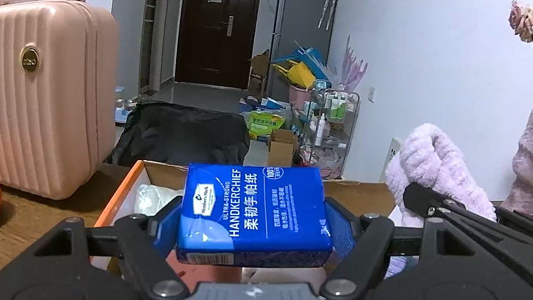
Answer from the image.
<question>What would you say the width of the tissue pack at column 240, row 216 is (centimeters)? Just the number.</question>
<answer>6.7</answer>
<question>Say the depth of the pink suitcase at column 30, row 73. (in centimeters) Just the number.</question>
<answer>23.3</answer>
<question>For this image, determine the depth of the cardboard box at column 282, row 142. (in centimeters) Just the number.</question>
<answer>199.5</answer>
